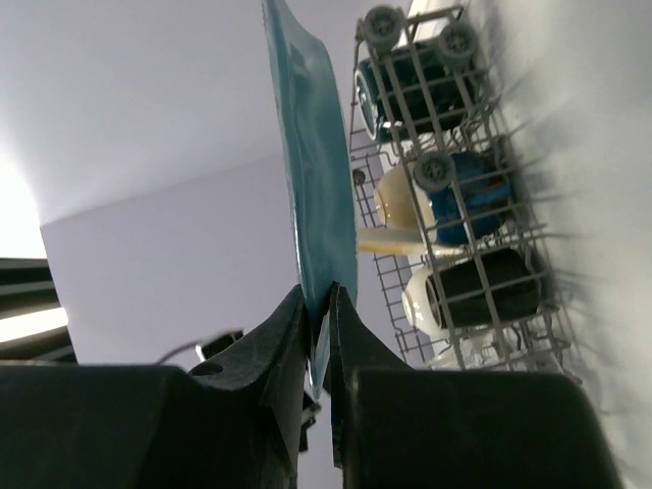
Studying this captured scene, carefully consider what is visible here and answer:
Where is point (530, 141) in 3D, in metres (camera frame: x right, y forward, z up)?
(0.149, 0.301, 0.077)

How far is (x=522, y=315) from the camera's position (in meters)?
0.322

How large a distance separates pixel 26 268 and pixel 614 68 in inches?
126.77

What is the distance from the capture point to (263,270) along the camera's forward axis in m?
1.004

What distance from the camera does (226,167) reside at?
3.222 ft

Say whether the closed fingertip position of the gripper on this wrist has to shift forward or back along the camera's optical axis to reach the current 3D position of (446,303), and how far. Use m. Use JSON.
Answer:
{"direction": "forward", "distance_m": 0.160}

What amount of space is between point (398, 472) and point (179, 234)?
3.471 feet

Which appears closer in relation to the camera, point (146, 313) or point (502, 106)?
point (502, 106)

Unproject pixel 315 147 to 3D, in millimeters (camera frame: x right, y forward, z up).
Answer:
(-6, 132, 31)

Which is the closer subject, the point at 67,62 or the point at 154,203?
the point at 67,62

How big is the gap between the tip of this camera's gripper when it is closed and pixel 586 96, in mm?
200

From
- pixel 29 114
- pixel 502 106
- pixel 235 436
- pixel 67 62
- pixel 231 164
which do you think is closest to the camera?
pixel 235 436

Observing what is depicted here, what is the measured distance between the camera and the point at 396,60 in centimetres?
33.2

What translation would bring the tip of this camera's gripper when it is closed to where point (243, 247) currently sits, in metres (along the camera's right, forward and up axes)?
(-0.220, 0.857, 0.007)

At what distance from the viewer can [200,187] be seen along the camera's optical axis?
1.009 metres

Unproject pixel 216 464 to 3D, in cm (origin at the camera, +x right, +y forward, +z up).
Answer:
(-1.3, 4.3, -2.4)

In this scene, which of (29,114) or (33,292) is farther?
(33,292)

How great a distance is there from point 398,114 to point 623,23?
0.170 meters

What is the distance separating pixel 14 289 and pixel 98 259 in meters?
2.008

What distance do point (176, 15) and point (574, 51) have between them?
1.142 ft

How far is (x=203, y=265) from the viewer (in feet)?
3.305

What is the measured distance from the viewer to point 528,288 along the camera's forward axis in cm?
31.6

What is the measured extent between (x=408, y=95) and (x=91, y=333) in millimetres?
1029

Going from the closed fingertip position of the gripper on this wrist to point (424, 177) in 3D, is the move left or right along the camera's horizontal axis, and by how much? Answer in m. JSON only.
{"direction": "right", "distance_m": 0.074}

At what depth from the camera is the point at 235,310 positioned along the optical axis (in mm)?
1003

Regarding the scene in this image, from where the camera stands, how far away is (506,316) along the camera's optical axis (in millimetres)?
319

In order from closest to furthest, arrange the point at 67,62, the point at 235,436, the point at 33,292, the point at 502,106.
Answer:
1. the point at 235,436
2. the point at 502,106
3. the point at 67,62
4. the point at 33,292
